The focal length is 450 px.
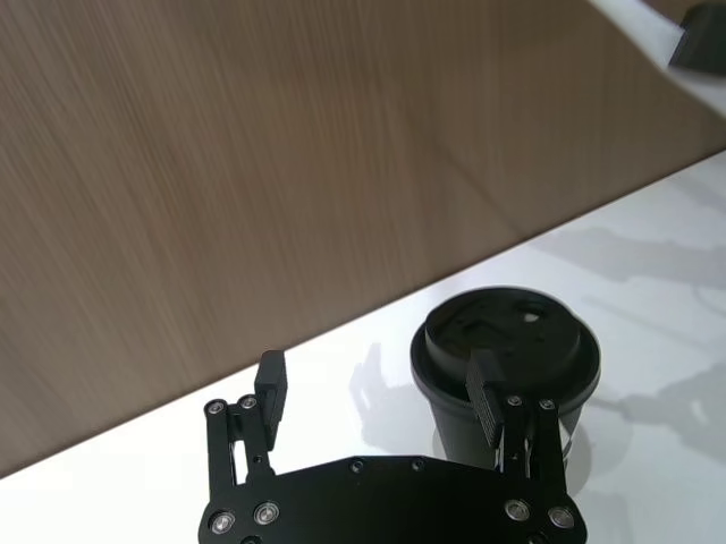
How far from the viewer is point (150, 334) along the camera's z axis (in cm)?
35.3

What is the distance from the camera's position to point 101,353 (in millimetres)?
341

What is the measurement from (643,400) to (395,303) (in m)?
0.21

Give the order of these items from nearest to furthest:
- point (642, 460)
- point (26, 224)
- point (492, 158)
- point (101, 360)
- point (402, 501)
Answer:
point (402, 501)
point (642, 460)
point (26, 224)
point (101, 360)
point (492, 158)

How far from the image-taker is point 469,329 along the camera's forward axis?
0.21 meters

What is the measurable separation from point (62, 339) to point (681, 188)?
0.63 metres

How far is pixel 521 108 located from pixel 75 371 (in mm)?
452

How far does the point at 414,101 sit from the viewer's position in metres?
0.38

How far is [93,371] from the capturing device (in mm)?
344

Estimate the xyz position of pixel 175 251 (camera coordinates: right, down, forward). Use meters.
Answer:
(-0.141, -0.017, 0.337)

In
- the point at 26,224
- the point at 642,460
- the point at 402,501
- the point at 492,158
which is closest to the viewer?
the point at 402,501

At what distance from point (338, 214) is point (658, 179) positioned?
0.46 meters

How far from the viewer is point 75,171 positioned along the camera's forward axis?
0.29m

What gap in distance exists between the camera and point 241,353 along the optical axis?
1.301 feet

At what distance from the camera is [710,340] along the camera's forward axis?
30.5 centimetres

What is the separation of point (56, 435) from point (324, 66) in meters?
0.36

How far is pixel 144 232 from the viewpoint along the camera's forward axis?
32.2 centimetres

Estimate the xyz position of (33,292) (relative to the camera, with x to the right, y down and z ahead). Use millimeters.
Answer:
(-227, 13, 305)

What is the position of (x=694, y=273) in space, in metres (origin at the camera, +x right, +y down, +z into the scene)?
(0.279, 0.000, 0.370)

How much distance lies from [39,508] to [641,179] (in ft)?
2.27

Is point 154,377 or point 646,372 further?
point 154,377

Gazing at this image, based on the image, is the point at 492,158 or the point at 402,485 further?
the point at 492,158

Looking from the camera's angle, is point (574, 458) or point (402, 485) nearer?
point (402, 485)
